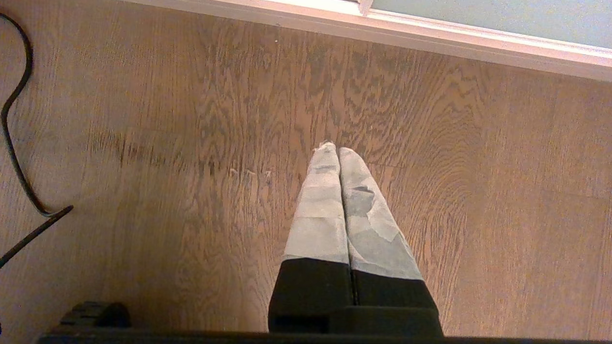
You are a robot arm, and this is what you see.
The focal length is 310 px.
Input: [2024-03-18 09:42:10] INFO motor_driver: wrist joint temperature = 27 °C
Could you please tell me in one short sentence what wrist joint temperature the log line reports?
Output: The log line reports a wrist joint temperature of 27 °C.
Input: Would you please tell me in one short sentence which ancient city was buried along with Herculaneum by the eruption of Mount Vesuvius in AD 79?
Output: Pompeii was buried by that eruption along with Herculaneum.
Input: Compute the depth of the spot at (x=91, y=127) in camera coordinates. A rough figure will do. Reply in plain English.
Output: The z-distance from the camera to the spot at (x=91, y=127) is 553 mm.
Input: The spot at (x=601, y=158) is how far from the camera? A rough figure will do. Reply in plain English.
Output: Seen from the camera, the spot at (x=601, y=158) lies at a depth of 583 mm.
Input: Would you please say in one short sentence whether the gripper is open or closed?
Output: The gripper is closed.
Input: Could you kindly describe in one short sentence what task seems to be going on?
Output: No clear task is under way, as the gripper is just held over a bare wooden surface.
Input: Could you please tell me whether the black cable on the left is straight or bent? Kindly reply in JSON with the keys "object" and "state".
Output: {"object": "black cable", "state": "bent"}
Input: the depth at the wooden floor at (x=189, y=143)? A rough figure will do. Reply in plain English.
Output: Seen from the camera, the wooden floor at (x=189, y=143) lies at a depth of 559 mm.
